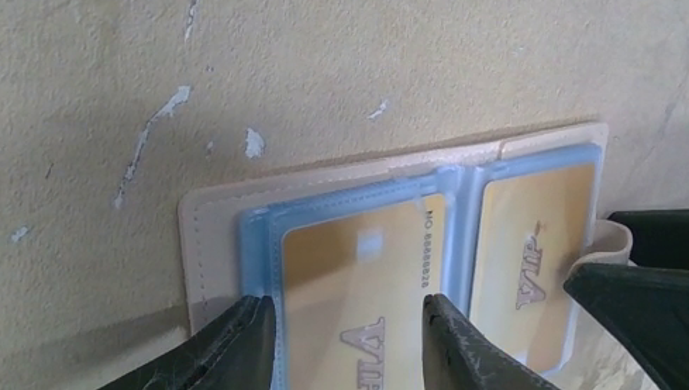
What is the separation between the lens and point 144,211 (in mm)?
137

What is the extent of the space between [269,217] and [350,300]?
36 millimetres

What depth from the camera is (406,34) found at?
161mm

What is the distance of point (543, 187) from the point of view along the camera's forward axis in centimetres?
20.2

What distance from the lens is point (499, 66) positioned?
18.4cm

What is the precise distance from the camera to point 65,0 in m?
0.117

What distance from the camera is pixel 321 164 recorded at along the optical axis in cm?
16.0

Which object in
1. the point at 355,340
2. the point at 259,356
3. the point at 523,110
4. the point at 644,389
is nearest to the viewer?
the point at 259,356

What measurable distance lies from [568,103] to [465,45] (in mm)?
56

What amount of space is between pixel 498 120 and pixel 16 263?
5.42 inches

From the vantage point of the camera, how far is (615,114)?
0.737 ft

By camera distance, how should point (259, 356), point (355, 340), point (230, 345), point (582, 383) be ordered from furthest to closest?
1. point (582, 383)
2. point (355, 340)
3. point (259, 356)
4. point (230, 345)

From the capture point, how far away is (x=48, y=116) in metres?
0.122

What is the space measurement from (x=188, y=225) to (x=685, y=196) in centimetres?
23.8

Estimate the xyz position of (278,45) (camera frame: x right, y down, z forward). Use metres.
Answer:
(-0.015, -0.035, 0.143)

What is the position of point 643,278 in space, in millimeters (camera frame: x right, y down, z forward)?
(96, 27, 189)

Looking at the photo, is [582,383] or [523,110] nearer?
[523,110]

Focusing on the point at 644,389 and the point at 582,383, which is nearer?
the point at 582,383

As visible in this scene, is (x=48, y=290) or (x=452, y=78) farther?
(x=452, y=78)

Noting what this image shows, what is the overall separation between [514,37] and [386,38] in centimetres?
4.9

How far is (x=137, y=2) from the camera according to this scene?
124 mm

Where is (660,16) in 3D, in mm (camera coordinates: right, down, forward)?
(119, -68, 222)

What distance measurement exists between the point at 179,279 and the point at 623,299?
141mm
